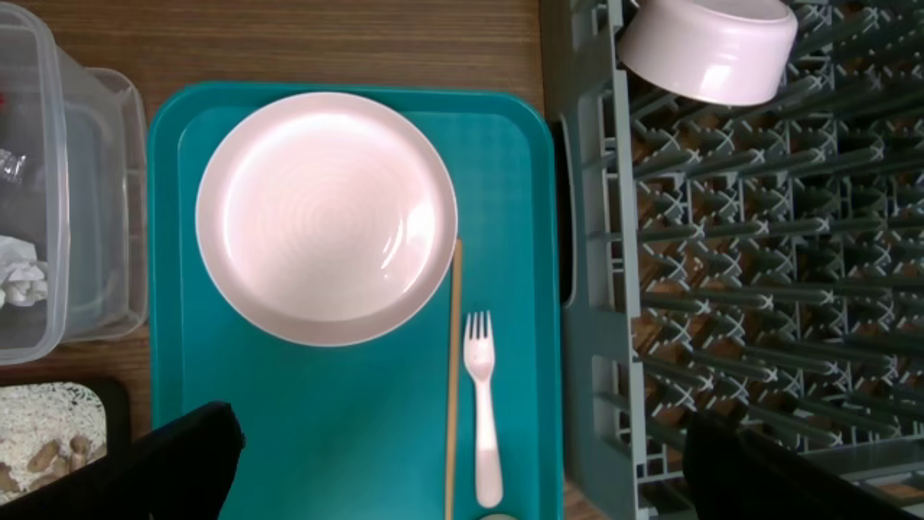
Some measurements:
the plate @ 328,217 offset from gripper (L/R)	10.3 centimeters to the left
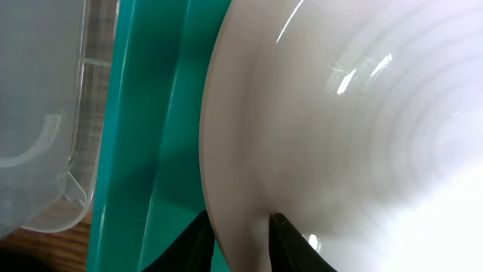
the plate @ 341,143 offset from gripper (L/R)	3.6 centimeters to the right
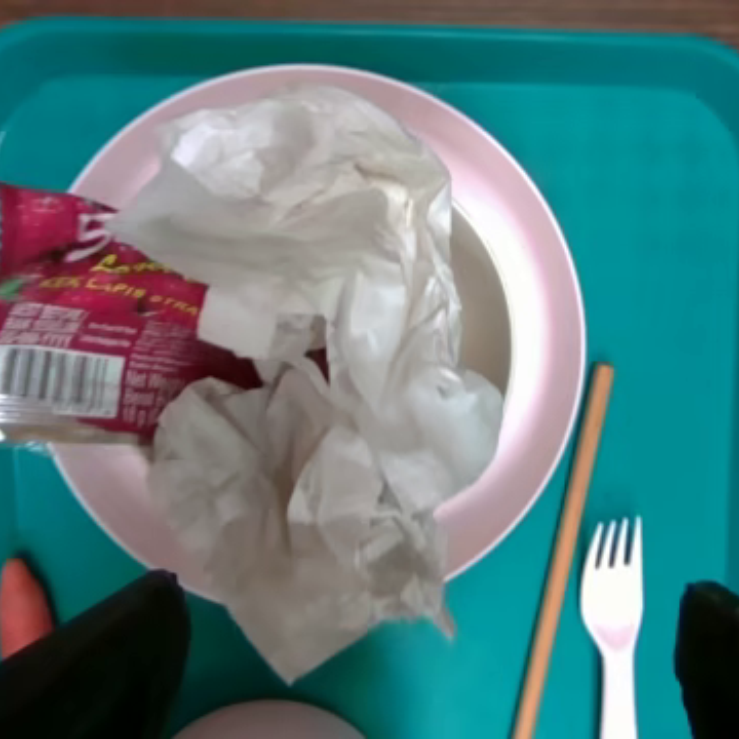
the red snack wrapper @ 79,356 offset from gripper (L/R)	8.8 centimeters to the left
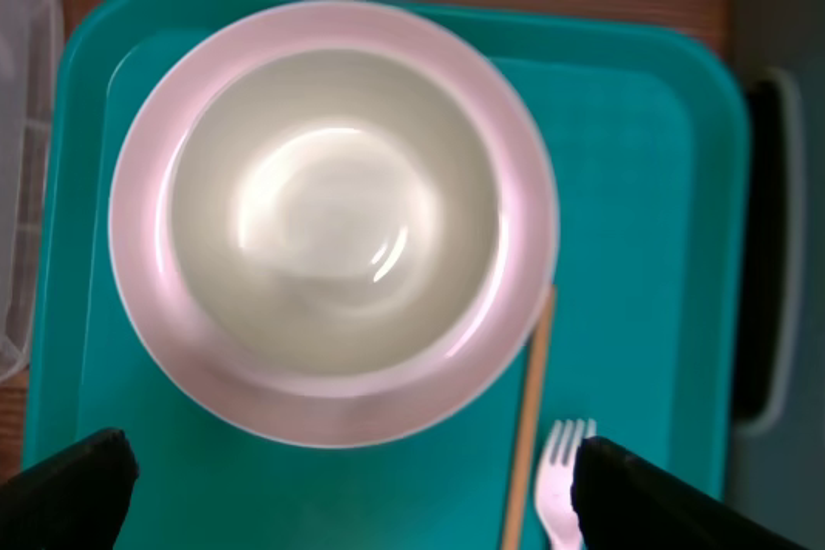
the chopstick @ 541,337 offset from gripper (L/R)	8.4 centimeters to the right
